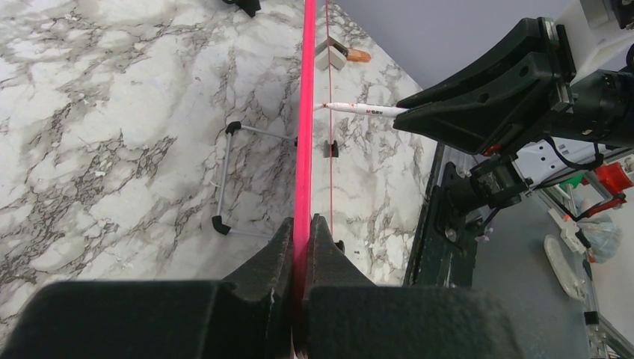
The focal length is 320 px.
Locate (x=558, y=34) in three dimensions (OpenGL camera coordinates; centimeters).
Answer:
(16.9, 10.6, -22.7)

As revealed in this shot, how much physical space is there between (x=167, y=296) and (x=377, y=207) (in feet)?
1.674

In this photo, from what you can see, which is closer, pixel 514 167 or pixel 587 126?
pixel 587 126

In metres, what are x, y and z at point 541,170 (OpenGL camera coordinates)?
(0.350, 0.021, -0.506)

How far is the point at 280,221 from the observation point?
1.374 ft

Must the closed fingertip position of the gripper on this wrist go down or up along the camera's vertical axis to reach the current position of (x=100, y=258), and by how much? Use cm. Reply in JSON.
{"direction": "down", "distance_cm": 5.1}

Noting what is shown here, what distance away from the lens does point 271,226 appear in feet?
1.338

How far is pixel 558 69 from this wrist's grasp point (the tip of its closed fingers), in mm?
200

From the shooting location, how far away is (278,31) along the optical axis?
582 mm

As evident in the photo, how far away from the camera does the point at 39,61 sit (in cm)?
33.8

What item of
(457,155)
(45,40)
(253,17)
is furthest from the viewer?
(457,155)

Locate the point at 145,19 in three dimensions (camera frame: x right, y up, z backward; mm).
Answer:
(-237, 221, -433)

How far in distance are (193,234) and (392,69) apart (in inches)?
23.91

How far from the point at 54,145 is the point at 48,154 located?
0.44 inches

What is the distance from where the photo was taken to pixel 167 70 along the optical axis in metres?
0.419

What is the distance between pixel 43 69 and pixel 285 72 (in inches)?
12.60

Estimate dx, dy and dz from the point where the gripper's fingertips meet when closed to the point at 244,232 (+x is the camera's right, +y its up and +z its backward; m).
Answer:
(-0.082, -0.039, -0.230)

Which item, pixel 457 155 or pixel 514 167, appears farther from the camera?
pixel 457 155

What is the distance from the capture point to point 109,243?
0.999ft

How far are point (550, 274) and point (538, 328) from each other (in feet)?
0.601

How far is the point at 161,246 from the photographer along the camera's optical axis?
329 mm

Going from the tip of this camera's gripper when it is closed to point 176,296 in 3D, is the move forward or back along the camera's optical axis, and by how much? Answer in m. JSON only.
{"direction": "back", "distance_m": 0.117}

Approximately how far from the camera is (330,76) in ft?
2.009

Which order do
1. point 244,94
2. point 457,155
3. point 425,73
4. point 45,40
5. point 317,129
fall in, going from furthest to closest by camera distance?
point 425,73, point 457,155, point 317,129, point 244,94, point 45,40

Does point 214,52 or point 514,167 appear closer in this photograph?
point 214,52

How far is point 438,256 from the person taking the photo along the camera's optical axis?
1.822 ft

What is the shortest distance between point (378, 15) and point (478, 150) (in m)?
0.595
